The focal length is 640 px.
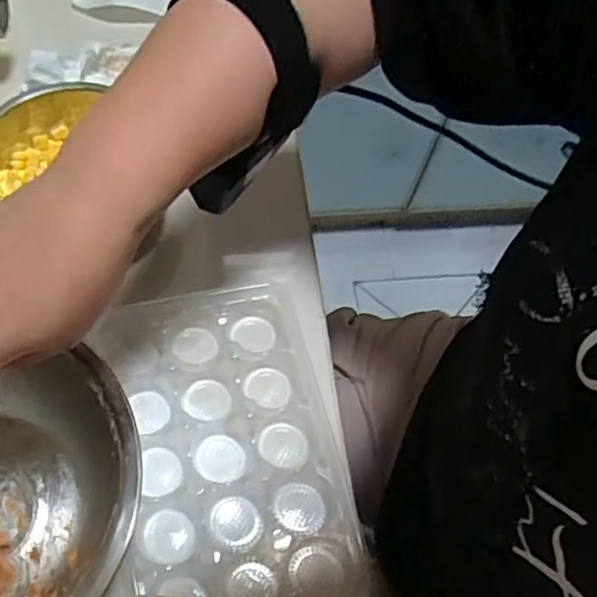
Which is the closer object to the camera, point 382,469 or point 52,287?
point 52,287

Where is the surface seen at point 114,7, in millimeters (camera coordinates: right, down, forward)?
(-167, -253, 606)

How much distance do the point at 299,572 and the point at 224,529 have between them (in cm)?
5.4

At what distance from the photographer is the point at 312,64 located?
0.327 metres

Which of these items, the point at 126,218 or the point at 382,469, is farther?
the point at 382,469

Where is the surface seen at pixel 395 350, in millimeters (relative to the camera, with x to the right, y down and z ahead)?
(84, 51, 588)

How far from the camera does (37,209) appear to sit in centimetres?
27.0

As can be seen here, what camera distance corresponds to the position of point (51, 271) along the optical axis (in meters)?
0.267

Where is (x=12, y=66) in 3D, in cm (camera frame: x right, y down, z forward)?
(-25.1, -19.7, 57.2)

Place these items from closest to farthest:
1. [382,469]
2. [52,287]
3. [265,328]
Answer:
1. [52,287]
2. [265,328]
3. [382,469]

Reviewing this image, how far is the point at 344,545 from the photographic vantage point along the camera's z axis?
0.393 meters

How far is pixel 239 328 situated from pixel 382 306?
97.2cm

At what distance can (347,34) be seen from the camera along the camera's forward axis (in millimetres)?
326

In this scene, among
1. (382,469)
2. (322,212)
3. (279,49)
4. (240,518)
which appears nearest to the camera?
(279,49)

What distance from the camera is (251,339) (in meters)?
0.466

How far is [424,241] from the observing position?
1453 millimetres

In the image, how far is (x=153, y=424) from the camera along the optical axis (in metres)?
0.427

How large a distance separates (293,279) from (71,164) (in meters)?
0.227

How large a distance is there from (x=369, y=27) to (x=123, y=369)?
256 mm

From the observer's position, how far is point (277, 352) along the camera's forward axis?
447 millimetres

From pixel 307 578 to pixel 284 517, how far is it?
0.040 metres

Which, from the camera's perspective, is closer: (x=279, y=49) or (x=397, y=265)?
(x=279, y=49)
